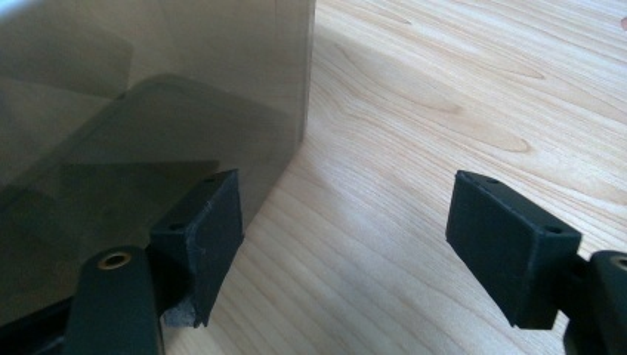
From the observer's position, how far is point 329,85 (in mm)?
204

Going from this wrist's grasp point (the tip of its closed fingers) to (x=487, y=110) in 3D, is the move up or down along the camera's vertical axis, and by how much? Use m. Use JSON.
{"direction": "up", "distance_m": 0.046}

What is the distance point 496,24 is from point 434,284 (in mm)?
209

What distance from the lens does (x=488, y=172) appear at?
16.3 centimetres

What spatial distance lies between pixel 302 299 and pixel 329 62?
0.154 meters

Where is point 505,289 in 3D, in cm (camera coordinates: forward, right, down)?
(7.8, 4.7, 2.7)

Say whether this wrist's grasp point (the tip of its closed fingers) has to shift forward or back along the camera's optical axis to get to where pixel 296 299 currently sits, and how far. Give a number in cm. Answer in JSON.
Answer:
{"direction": "forward", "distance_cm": 1.8}

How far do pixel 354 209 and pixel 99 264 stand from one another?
0.109 meters

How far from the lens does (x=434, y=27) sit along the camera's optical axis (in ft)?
0.779

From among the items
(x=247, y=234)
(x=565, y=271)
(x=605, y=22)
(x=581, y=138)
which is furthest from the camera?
(x=605, y=22)

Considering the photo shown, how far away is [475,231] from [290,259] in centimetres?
7.8

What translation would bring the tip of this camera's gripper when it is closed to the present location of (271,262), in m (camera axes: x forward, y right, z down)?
(0.027, -0.027, 0.031)

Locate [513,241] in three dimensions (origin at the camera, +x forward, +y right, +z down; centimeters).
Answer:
(7.5, 4.7, 1.5)

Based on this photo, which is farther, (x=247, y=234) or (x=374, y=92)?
(x=374, y=92)

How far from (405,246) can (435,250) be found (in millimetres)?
13

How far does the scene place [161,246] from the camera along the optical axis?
0.067 m

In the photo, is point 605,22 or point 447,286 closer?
point 447,286

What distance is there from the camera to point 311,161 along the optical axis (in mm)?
170

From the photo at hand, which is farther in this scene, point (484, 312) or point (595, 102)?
point (595, 102)

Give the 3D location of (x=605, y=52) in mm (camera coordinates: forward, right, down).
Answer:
(216, 197, -84)

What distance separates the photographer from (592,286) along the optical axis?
62 mm

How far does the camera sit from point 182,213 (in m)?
0.074

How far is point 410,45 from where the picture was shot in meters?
0.226

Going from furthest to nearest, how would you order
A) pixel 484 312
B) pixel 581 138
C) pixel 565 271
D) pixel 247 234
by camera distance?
1. pixel 581 138
2. pixel 247 234
3. pixel 484 312
4. pixel 565 271

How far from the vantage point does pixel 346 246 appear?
14.3 centimetres

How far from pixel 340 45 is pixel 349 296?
17.3 cm

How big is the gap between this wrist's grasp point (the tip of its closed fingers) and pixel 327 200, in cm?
4.4
